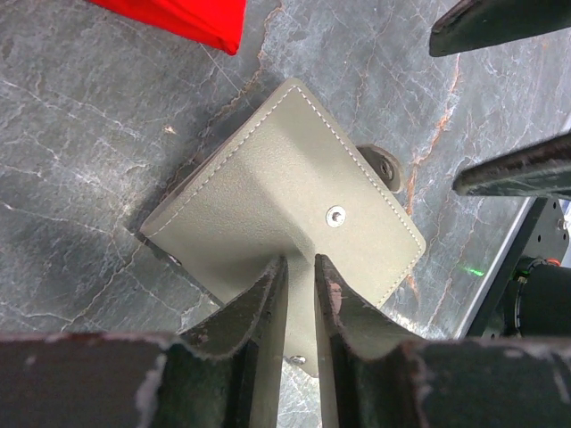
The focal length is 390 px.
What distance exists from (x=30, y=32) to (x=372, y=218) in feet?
0.435

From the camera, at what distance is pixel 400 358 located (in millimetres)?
35

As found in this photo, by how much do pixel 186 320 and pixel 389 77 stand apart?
16.1 centimetres

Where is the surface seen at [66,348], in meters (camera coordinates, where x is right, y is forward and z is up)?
(-0.019, 0.034, -0.012)

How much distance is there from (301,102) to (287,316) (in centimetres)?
8.4

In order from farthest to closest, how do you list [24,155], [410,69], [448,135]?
[448,135]
[410,69]
[24,155]

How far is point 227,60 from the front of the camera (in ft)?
0.505

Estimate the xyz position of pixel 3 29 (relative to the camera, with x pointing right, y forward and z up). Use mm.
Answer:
(-81, 114, 53)

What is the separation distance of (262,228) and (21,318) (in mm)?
80

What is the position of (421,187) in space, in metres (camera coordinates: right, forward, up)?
(0.083, 0.231, 0.016)

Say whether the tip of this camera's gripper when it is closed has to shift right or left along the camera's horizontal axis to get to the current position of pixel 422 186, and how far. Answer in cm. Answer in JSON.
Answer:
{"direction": "right", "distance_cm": 7.9}

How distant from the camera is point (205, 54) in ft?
0.488

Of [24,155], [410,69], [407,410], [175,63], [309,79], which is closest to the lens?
[407,410]

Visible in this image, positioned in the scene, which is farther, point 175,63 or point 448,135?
point 448,135

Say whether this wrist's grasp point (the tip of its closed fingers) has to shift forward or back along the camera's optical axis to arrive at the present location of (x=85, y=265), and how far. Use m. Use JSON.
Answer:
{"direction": "back", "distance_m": 0.020}

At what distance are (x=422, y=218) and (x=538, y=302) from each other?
123mm

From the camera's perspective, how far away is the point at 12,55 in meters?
0.115

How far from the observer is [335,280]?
0.368ft

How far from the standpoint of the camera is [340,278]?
0.116 m

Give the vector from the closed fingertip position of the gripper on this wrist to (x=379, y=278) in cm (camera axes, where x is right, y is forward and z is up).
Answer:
(3.7, 1.9, -0.9)

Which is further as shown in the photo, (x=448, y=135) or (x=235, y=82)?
(x=448, y=135)

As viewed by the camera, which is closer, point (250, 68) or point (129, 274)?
point (129, 274)

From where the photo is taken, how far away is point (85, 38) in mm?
126

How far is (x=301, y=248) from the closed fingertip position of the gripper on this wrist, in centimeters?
0.6

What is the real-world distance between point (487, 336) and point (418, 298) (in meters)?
0.081

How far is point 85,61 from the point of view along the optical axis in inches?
4.96

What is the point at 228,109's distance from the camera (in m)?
0.155
